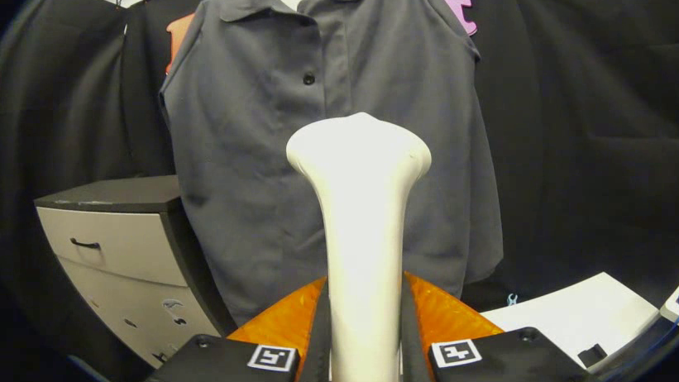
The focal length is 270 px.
How much distance separates the camera from point 221,274?
361 mm
How much distance separates the camera from point 271,207?
347 mm
How much distance separates the camera from point 489,26?
789 mm
How much distance separates the camera from point 391,264?
120 mm
How much distance separates the camera from point 502,269?
1006 mm
How much distance separates the camera from point 449,318?
90 mm
What distance is point 531,241 from the camera at?
989 mm
need distance point 221,274 to point 502,269
1131 mm
